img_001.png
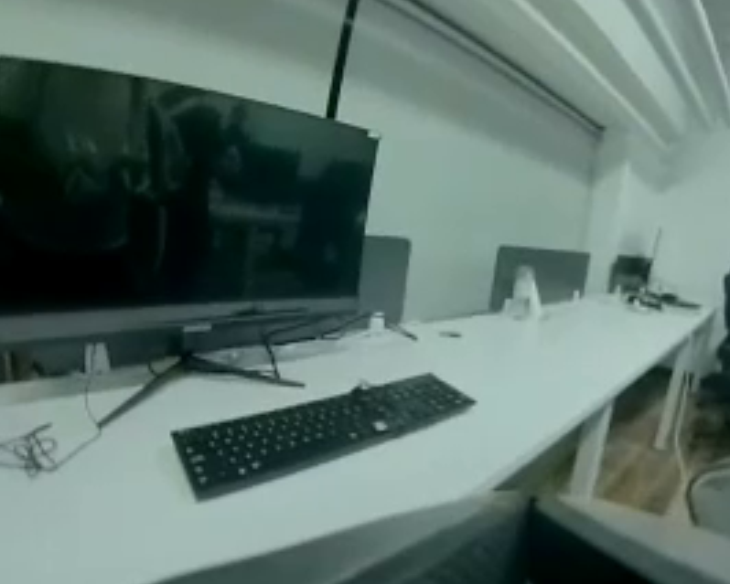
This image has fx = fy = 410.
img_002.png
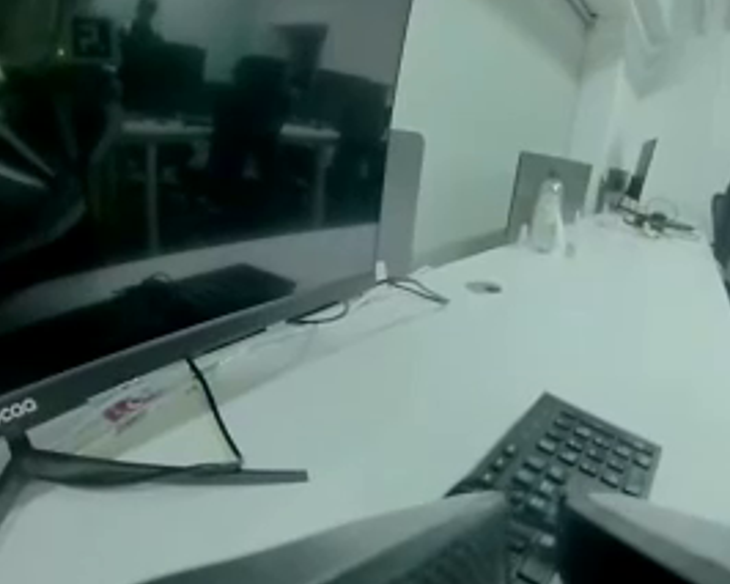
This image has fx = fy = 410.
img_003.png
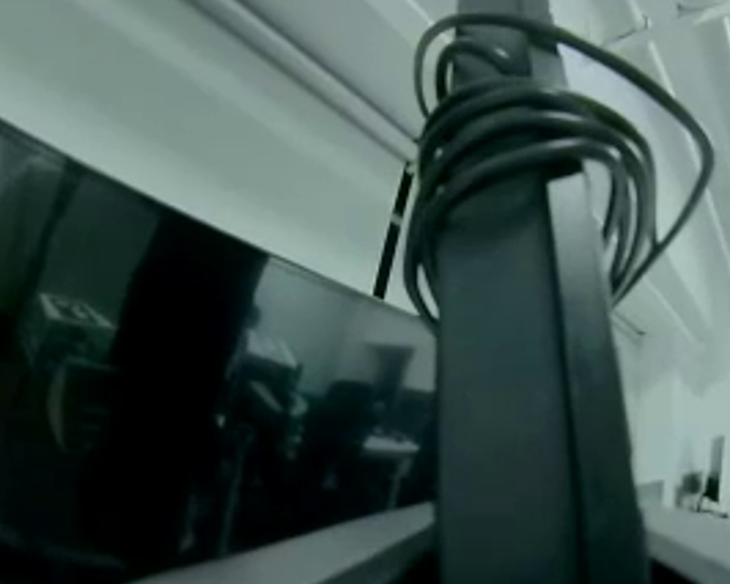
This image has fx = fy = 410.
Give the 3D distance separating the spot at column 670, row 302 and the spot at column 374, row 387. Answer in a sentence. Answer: I get 2.28 m.
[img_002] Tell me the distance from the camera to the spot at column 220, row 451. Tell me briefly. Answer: 0.35 m.
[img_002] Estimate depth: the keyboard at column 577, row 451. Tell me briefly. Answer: About 0.30 m.
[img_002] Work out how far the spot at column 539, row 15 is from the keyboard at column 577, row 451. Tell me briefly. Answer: 1.68 m
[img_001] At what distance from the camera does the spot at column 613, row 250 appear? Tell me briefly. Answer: 2.18 m from the camera.
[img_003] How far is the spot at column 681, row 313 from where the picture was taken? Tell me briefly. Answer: 2.00 m from the camera.
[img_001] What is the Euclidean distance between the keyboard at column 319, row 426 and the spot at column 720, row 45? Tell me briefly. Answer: Roughly 3.56 m.
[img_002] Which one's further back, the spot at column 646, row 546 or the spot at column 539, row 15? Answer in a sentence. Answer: The spot at column 539, row 15 is further.
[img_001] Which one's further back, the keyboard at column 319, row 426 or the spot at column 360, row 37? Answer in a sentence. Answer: The spot at column 360, row 37 is deeper.
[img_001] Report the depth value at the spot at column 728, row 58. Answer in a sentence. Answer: It's about 1.98 m away.
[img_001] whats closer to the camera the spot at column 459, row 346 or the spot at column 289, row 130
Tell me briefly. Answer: The spot at column 289, row 130, it seems.
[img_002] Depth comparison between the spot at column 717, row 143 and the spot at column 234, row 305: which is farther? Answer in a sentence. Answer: The spot at column 717, row 143 is deeper.
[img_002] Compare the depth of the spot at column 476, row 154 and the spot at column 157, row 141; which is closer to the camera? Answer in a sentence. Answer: That would be the spot at column 157, row 141.
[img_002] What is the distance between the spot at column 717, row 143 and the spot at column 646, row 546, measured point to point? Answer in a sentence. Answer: That's roughly 3.18 m.
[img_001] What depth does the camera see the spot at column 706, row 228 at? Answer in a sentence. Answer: The spot at column 706, row 228 sits about 2.34 m away.
